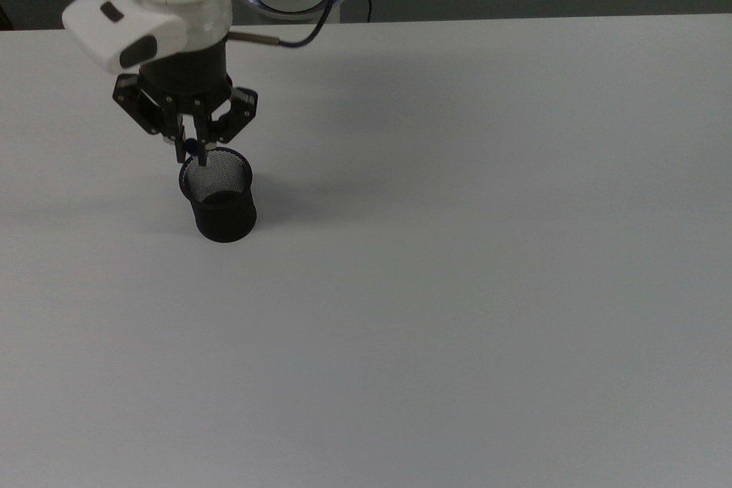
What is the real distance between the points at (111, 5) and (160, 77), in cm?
7.7
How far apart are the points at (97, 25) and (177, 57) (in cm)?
6.8
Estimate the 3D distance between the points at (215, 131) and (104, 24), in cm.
18.0
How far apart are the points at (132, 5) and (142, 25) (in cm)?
1.9
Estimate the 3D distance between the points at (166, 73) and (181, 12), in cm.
7.3
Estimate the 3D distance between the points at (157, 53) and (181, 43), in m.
0.020
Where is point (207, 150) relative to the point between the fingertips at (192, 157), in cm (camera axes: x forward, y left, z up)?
-2.1, -2.0, 0.4
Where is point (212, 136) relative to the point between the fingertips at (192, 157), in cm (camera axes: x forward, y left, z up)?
-4.0, -2.9, 1.5
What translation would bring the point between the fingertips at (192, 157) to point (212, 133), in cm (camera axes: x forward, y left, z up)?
-4.4, -2.9, 1.7
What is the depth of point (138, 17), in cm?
51.2
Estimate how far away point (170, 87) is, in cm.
59.0
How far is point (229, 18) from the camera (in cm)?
55.9
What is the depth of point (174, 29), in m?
0.522
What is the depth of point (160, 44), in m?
0.529
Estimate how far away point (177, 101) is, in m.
0.640
